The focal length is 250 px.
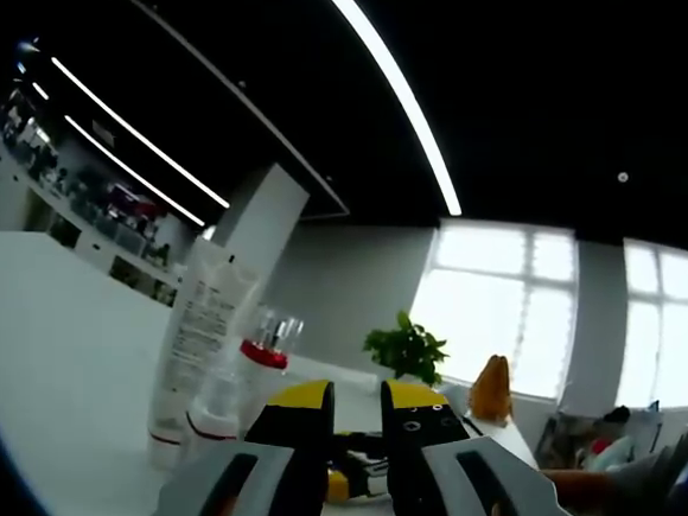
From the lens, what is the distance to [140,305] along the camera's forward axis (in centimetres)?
53.8

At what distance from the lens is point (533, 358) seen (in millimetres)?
1674

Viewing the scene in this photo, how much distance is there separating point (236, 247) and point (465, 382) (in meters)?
2.768

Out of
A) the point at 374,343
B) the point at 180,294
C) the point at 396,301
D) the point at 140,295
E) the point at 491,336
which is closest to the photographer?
the point at 180,294

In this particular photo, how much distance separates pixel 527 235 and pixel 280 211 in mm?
2984

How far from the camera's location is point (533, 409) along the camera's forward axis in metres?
1.397

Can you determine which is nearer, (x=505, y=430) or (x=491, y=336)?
(x=505, y=430)

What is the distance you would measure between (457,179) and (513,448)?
2687 millimetres

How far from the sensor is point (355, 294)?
3015 mm

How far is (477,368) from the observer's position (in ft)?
6.411

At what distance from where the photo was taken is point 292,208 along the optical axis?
325.0 cm

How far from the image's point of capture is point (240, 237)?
271.5 cm

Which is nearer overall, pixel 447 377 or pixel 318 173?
pixel 447 377

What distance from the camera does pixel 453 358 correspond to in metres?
2.132

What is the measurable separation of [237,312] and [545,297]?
8.770 ft

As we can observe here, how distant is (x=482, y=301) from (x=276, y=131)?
2.856 meters

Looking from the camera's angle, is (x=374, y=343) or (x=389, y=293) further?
(x=389, y=293)

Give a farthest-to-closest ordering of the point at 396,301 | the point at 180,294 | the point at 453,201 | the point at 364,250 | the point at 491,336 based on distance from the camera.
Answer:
the point at 364,250, the point at 396,301, the point at 453,201, the point at 491,336, the point at 180,294

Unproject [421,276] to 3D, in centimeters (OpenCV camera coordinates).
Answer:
(86.2, 20.9, 269.9)

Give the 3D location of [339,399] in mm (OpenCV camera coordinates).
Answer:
(-14, 401, 637)

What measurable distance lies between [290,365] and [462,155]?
2.449 m

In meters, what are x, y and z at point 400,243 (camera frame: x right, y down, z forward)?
(0.697, -0.178, 3.065)

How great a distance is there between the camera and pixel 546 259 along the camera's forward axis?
2.009 meters
